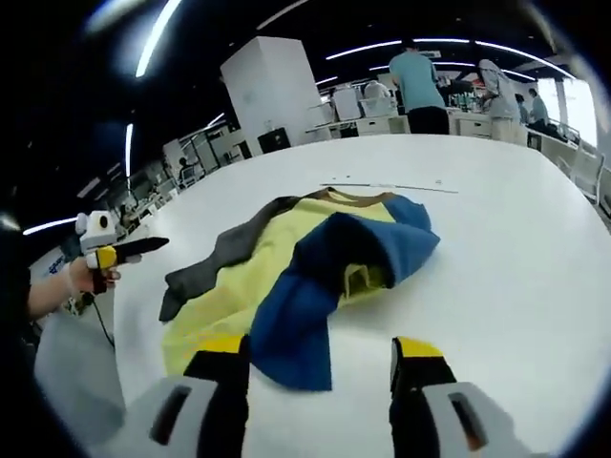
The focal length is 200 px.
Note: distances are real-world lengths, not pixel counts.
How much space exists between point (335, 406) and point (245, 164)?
4.343 feet

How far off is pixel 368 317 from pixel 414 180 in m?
0.30

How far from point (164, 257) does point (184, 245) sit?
0.244 feet

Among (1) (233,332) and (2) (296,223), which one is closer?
(1) (233,332)

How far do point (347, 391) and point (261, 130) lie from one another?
3.15 m

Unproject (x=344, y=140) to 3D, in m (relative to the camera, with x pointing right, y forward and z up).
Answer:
(0.132, 0.892, 0.507)

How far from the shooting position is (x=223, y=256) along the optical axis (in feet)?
0.87

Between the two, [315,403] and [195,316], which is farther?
[195,316]

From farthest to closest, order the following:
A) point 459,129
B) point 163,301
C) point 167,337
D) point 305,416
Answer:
point 459,129
point 163,301
point 167,337
point 305,416

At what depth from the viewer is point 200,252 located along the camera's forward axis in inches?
14.00

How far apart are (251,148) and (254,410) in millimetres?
3363

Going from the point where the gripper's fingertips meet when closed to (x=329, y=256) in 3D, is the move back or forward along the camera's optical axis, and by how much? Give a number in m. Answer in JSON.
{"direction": "forward", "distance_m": 0.034}

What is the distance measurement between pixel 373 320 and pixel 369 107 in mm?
2323

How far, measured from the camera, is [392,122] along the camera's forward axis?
177.1cm

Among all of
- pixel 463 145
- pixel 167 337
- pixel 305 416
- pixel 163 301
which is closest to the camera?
pixel 305 416

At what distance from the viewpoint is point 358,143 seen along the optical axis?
758mm

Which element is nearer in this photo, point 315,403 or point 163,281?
point 315,403

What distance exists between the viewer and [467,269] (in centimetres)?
16.3

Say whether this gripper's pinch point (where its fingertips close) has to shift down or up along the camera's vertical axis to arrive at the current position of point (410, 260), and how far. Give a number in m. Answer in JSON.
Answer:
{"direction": "up", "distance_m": 0.042}

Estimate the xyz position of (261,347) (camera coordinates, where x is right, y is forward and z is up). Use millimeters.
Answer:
(-42, 133, -78)

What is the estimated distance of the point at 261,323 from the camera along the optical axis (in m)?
0.14

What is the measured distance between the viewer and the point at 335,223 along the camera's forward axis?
13.8 centimetres

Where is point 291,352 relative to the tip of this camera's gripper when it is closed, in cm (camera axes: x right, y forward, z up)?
(-3.1, 1.3, -3.0)

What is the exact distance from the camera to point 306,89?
2440 mm

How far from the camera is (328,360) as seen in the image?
140 mm

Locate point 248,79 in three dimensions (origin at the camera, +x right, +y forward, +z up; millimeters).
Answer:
(-991, 2062, 2379)

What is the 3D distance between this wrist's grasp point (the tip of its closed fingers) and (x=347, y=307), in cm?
5.3
